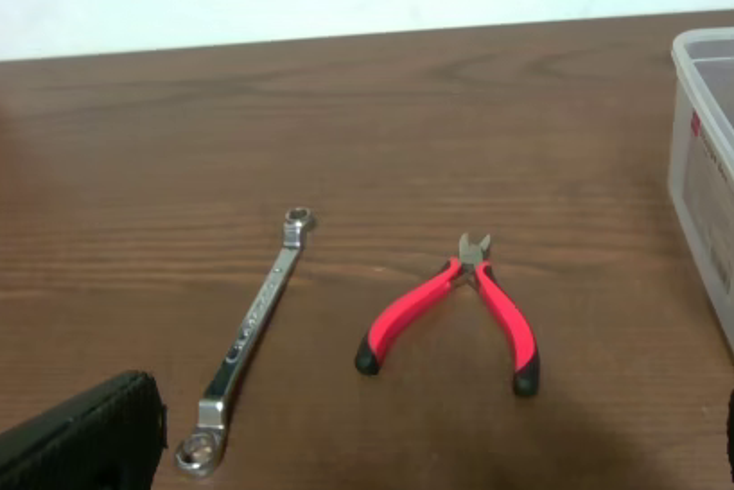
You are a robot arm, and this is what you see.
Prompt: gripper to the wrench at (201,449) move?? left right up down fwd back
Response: Left: 10.7 cm, down: 13.8 cm, forward: 11.0 cm.

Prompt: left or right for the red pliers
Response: Right.

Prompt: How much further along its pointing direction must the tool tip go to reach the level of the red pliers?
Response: 20.8 cm.

